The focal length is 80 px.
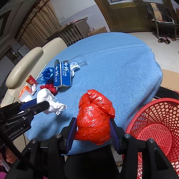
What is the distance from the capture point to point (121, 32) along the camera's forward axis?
461mm

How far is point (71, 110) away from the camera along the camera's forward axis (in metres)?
0.233

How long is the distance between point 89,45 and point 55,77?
34.6 centimetres

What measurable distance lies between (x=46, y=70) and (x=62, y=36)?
2.192 metres

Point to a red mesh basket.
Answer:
(169,123)

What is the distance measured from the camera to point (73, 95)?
0.886 feet

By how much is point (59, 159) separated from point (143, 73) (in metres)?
0.245

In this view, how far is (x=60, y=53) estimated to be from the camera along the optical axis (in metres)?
0.770

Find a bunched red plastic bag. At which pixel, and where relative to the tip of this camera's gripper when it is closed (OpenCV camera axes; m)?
(94, 115), offset (0.002, -0.015, -0.022)

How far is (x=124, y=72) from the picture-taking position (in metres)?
0.227

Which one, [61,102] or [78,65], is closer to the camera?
[61,102]

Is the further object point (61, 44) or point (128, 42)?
point (61, 44)

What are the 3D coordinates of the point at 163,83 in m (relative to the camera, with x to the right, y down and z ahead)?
(0.368, -0.043, 0.305)

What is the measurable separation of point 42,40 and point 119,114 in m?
3.935

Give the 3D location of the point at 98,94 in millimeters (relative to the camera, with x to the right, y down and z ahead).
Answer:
(14, 8, 125)

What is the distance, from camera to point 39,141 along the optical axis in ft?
0.212

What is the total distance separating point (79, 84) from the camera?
28.7cm

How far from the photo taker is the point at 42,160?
0.157ft

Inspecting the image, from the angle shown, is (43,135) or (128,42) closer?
(43,135)
